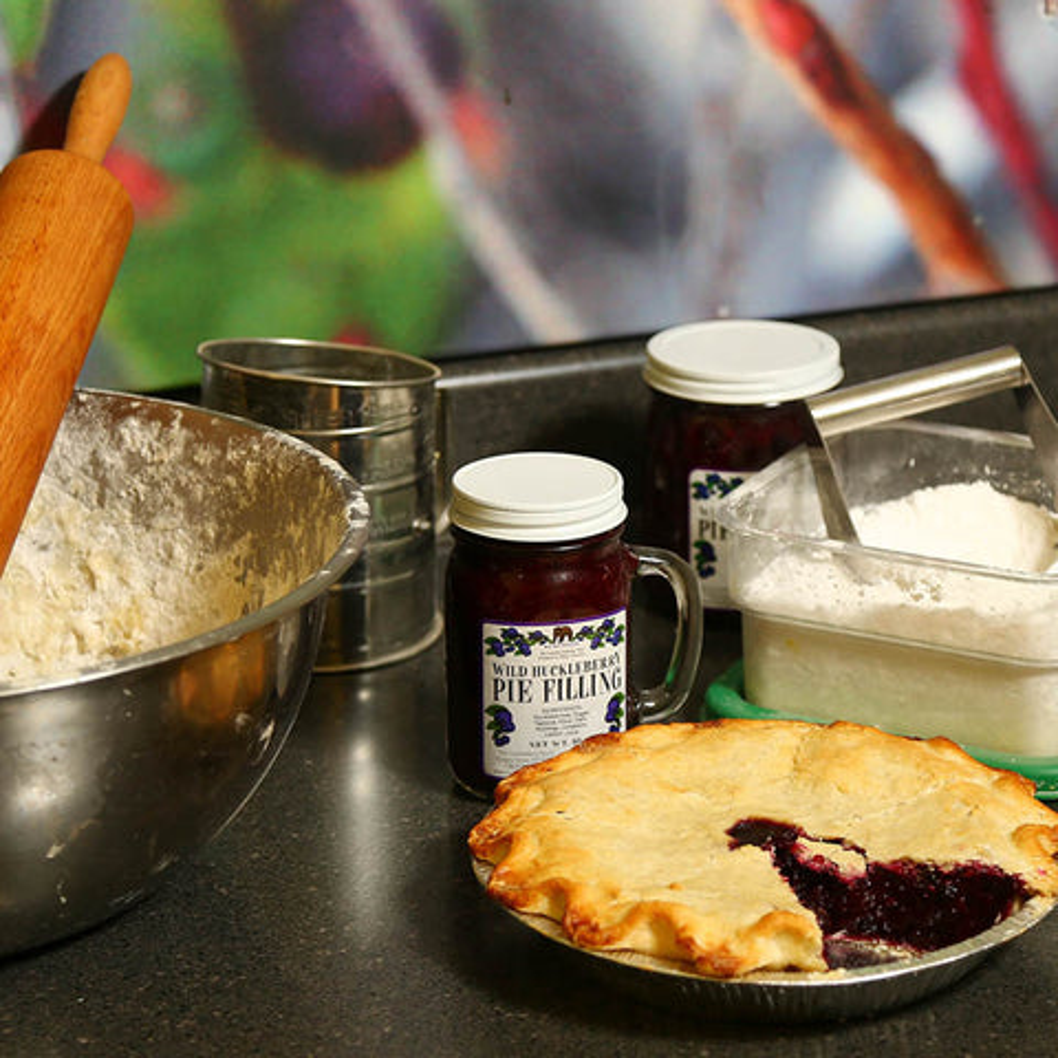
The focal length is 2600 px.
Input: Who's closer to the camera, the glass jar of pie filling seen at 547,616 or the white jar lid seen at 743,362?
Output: The glass jar of pie filling is nearer the lens.
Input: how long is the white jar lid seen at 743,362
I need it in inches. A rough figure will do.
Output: Around 4 in, longest side.
